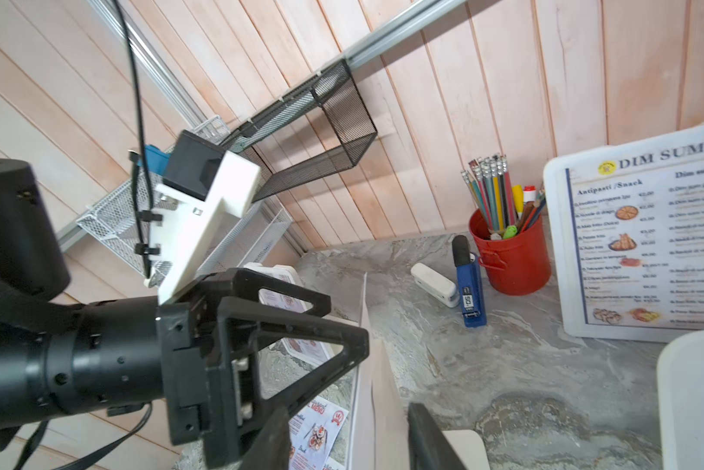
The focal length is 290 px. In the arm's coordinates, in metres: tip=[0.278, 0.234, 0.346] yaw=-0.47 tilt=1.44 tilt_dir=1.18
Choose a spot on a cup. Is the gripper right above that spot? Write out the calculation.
Cup: at (512, 258)
Going straight down, the gripper lands: below the image
Gap right in the image ≈ 0.117 m
Gap up in the image ≈ 0.294 m
Image right, in the arm's axes = (cos(yaw), sin(yaw)) = (cos(-0.47), sin(-0.47)) = (0.892, -0.453)
Image up, in the arm's axes = (-sin(yaw), cos(yaw)) = (0.453, 0.892)
Move = gap right × image right + gap up × image up = 0.117 × (0.892, -0.453) + 0.294 × (0.453, 0.892) = (0.238, 0.209) m
New position = tip + move = (0.278, 0.234) + (0.238, 0.209) = (0.516, 0.443) m
Length of the move = √(0.238² + 0.209²) = 0.317 m
Lined up (within 0.02 m)? 0.317 ≥ 0.02, so no
